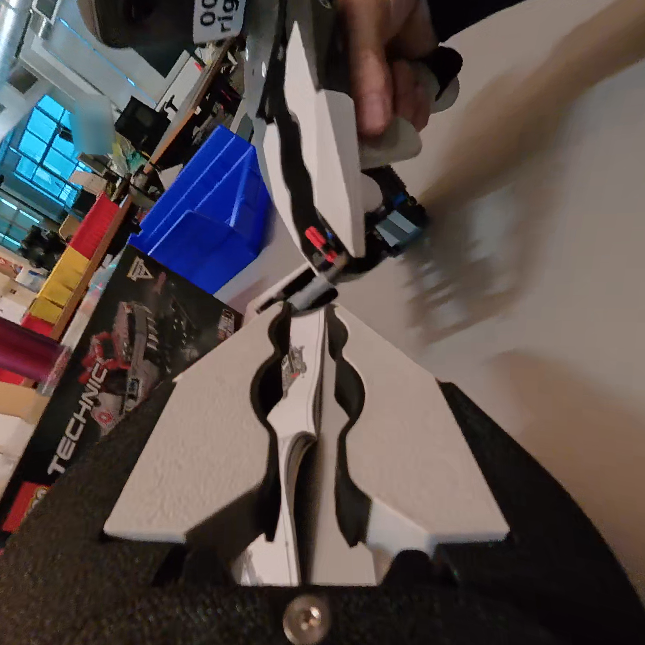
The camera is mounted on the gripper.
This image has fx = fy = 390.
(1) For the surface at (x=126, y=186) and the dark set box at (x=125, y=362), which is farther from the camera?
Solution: the surface at (x=126, y=186)
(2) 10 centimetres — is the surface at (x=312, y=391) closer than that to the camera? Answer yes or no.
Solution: no
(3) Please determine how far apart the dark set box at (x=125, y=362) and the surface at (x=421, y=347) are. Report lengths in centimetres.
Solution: 24.3 centimetres
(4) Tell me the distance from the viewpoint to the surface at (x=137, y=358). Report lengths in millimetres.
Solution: 338 millimetres
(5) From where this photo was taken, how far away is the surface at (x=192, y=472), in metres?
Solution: 0.071 metres
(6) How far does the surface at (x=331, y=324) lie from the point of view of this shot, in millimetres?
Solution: 125 millimetres
